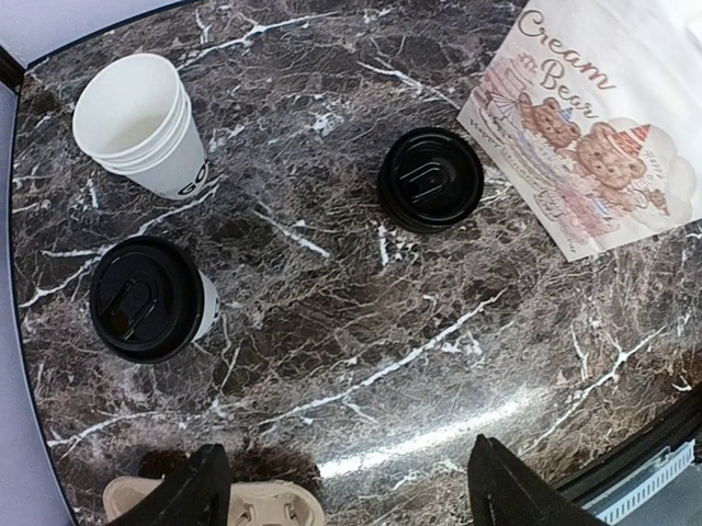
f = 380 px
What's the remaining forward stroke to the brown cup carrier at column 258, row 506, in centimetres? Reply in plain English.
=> The forward distance from the fingertips along the gripper's pointing direction to the brown cup carrier at column 258, row 506 is 12.7 centimetres.
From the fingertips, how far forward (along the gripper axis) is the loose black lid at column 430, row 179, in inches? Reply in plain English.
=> Moving straight along its axis, the tool tip reaches the level of the loose black lid at column 430, row 179 after 10.5 inches.
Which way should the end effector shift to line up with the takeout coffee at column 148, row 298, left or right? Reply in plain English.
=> From the hand's current position, the takeout coffee at column 148, row 298 is to the left.
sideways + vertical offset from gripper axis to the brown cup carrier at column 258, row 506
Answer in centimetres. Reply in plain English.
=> Aligning the claw with the brown cup carrier at column 258, row 506 in the gripper's frame takes 8.6 centimetres to the left and 26.2 centimetres down.
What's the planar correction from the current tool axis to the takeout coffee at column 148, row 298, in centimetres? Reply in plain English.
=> The sideways and vertical offset from the gripper's axis to the takeout coffee at column 148, row 298 is 12.9 centimetres to the left and 2.4 centimetres down.
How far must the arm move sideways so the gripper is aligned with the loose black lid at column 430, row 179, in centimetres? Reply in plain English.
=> The lateral offset of the loose black lid at column 430, row 179 from the gripper fingertips is 7.6 centimetres to the right.
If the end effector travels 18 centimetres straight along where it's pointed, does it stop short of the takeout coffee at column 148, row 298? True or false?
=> False.
